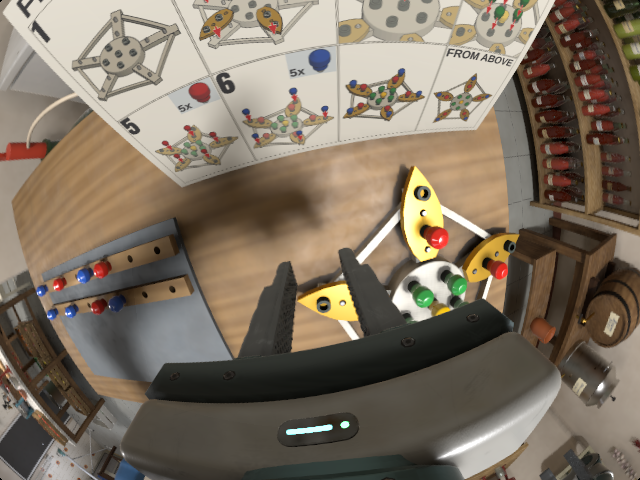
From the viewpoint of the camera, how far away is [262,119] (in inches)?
8.17

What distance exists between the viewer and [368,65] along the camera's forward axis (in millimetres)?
165

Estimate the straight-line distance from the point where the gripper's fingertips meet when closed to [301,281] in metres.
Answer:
0.12

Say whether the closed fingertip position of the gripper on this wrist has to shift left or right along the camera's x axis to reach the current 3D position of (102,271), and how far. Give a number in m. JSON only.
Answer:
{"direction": "left", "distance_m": 0.326}

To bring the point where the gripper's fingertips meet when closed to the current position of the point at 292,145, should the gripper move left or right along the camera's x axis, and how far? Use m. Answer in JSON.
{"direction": "left", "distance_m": 0.029}

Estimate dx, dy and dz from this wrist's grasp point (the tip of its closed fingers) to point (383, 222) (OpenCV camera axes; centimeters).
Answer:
(8.4, -4.7, 9.5)

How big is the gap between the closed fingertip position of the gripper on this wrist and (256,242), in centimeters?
13.0

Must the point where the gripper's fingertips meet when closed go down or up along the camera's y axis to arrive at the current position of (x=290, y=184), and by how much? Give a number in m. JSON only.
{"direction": "up", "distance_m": 0.092}

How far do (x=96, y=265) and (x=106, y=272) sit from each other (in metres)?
0.02

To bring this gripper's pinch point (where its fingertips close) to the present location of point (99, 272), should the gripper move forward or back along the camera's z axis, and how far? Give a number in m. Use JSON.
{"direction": "forward", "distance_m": 0.045}

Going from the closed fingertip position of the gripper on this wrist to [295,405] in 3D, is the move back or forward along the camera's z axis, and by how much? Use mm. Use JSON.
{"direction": "back", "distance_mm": 155}

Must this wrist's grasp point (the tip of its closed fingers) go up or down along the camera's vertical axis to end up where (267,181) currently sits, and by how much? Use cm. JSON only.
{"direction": "up", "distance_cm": 9.6}

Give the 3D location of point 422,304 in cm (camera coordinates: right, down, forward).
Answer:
(12.0, 7.6, 25.8)

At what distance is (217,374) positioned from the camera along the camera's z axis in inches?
2.66

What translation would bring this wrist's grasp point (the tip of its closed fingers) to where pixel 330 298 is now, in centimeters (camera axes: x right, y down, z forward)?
(1.6, 5.0, 9.0)

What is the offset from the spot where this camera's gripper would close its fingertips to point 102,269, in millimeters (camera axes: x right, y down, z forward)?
(-326, 21, 49)

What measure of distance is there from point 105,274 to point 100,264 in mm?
18

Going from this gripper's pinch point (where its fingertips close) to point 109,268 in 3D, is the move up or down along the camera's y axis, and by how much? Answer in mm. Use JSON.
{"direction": "down", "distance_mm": 21}

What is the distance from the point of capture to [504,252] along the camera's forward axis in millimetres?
295

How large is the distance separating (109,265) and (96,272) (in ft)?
0.09
